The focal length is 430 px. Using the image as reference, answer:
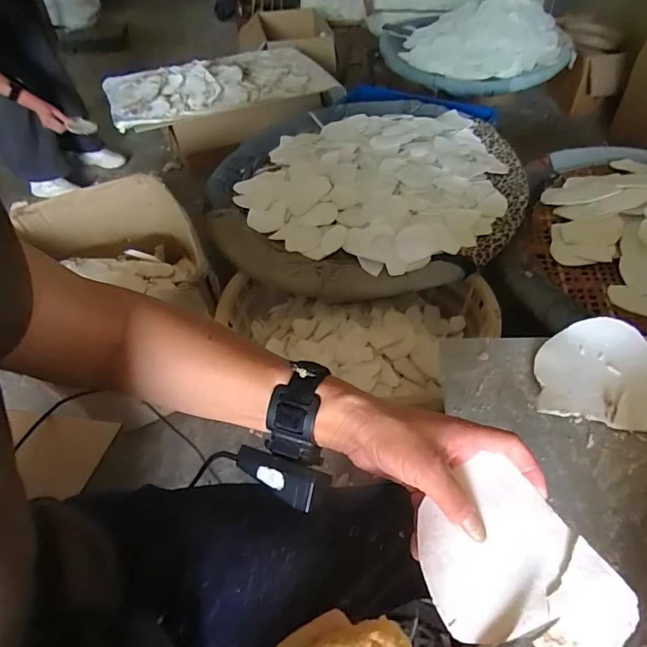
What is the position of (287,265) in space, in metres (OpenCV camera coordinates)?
(-0.074, -0.135, 0.984)

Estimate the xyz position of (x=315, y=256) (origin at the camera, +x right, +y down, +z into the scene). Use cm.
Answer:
(-1.1, -16.4, 103.2)

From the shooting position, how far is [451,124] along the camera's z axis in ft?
4.310

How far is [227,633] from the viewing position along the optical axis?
377 mm

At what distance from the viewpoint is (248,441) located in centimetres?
107.2

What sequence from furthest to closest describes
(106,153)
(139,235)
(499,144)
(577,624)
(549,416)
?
(106,153) > (139,235) > (499,144) > (549,416) > (577,624)

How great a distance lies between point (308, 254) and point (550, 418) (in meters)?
0.724

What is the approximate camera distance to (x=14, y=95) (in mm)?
1552

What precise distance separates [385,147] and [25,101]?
126.2 centimetres

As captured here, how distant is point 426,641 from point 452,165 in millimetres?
1049

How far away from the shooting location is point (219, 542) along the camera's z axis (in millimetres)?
415

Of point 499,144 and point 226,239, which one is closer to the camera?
point 226,239

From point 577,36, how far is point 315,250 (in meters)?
1.861

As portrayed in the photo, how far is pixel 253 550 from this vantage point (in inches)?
16.10

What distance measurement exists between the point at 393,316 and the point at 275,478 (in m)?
0.691

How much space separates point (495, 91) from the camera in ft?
5.755

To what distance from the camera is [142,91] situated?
6.110ft

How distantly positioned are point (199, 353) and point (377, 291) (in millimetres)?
621

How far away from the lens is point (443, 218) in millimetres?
998

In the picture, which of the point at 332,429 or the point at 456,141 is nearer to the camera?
the point at 332,429

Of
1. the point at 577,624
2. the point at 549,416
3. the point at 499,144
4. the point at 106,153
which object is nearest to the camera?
the point at 577,624

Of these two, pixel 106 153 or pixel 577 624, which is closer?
pixel 577 624

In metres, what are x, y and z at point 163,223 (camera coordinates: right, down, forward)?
(-0.459, -0.303, 1.319)
